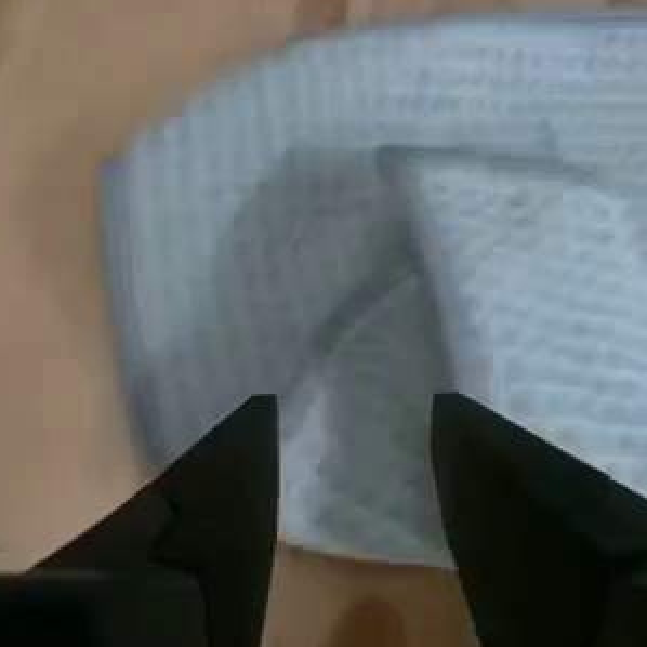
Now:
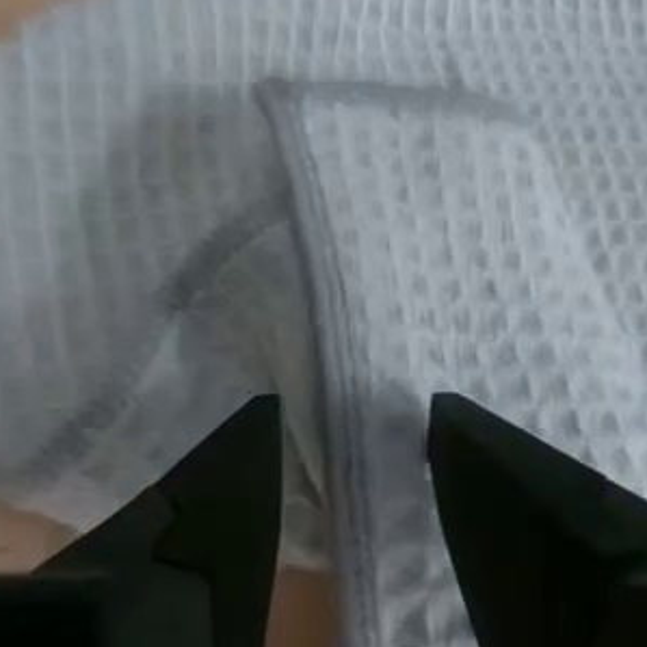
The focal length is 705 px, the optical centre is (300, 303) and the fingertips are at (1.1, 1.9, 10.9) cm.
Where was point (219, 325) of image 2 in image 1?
[365, 360]
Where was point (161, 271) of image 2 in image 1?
[304, 314]
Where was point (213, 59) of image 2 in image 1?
[343, 126]
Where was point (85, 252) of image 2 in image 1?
[243, 297]
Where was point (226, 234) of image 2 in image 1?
[367, 281]
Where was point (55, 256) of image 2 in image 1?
[218, 301]
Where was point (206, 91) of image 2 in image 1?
[338, 155]
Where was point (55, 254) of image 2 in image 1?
[218, 299]
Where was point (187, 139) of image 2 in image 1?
[323, 198]
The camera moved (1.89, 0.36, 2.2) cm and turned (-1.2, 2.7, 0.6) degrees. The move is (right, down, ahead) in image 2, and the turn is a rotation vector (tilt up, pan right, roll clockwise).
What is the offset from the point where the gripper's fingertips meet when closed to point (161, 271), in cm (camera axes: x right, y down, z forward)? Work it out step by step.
In image 1: (304, 314)
Lens distortion: small
Corrected for the turn = (304, 314) rotated by (1.2, -2.7, -0.6) degrees = (271, 299)
Disparity in x = 271 - 161 = 110 px
Pixels from centre = 271 - 300 = -29 px
Depth = (focal length * move right - pixels from centre * move ahead) / disparity = (705 * 1.89 - (-29) * 2.2) / 110 = (1332.45 - (-63.8)) / 110 = 1396.25 / 110 = 12.7 cm
Right of the camera = (x - centre x) * depth / focal length = (161 - 300) * 12.7 / 705 = -2.5 cm
Down from the camera = (y - centre y) * depth / focal length = (271 - 303) * 12.7 / 705 = -0.6 cm
From the fingertips = (right, down, depth) - fingertips = (-2.5, -0.6, 12.7) - (1.1, 1.9, 10.9) = (-3.6, -2.5, 1.8) cm
Between the fingers? no
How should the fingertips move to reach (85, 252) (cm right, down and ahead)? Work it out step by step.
In image 1: (243, 297)
Lens distortion: small
Corrected for the turn = (243, 297) rotated by (1.2, -2.7, -0.6) degrees = (209, 283)
Disparity in x = 209 - 85 = 124 px
Pixels from centre = 209 - 300 = -91 px
Depth = (focal length * move right - pixels from centre * move ahead) / disparity = (705 * 1.89 - (-91) * 2.2) / 124 = (1332.45 - (-200.2)) / 124 = 1532.65 / 124 = 12.4 cm
Right of the camera = (x - centre x) * depth / focal length = (85 - 300) * 12.4 / 705 = -3.8 cm
Down from the camera = (y - centre y) * depth / focal length = (252 - 303) * 12.4 / 705 = -0.9 cm
From the fingertips = (right, down, depth) - fingertips = (-3.8, -0.9, 12.4) - (1.1, 1.9, 10.9) = (-4.9, -2.8, 1.5) cm
Between the fingers? no
